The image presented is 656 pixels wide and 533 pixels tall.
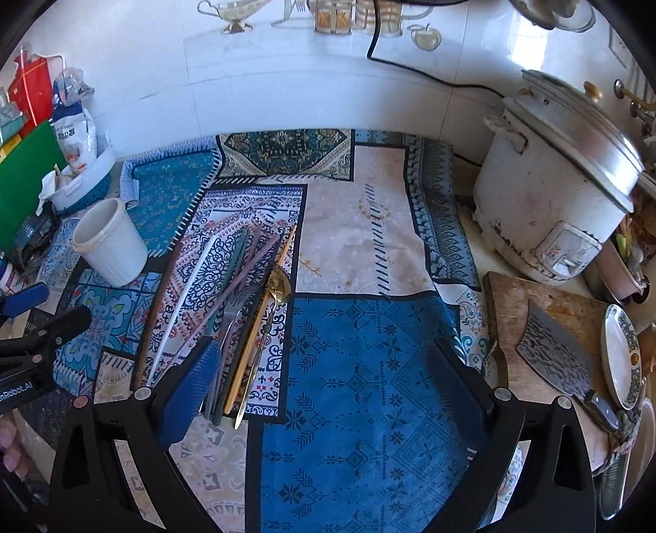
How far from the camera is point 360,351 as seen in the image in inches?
9.53

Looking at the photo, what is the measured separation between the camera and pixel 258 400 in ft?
0.69

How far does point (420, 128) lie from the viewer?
36.6 cm

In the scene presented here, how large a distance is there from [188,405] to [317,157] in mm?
430

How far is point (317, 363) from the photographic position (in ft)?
0.77

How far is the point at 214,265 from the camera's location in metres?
0.30

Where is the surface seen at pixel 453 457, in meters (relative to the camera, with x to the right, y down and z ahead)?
(0.131, 0.184, 0.173)

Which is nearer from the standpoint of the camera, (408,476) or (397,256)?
(408,476)

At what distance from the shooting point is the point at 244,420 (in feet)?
0.65

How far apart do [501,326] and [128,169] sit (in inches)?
27.48

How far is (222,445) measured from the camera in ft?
0.60

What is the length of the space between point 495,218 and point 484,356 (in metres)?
0.19

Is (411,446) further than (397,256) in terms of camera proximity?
No

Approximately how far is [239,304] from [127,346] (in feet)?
0.51

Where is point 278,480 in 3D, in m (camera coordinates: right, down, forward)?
(-0.038, 0.187, 0.167)

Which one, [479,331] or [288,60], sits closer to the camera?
[479,331]

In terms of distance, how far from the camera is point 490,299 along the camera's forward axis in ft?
0.87

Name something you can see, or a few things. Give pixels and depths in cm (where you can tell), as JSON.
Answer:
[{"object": "gold spoon", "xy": [279, 285], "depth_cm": 28.1}, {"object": "rice cooker", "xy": [562, 205]}, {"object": "cleaver", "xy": [554, 353]}, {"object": "patterned cloth", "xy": [369, 230], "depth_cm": 33.1}, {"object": "fork", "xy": [236, 308], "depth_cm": 26.4}, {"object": "cutting board", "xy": [509, 304], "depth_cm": 25.2}]
